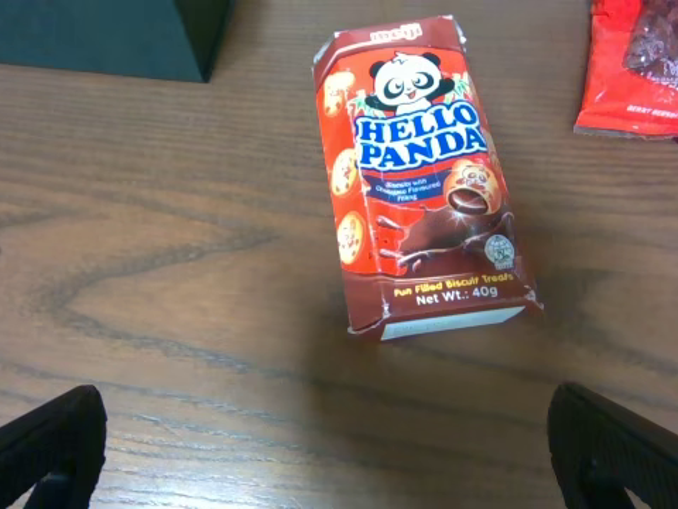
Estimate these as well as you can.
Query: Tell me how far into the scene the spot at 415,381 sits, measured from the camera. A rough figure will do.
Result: ~20 centimetres.
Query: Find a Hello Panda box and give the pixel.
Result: 423,178
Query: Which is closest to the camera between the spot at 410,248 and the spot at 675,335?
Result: The spot at 410,248.
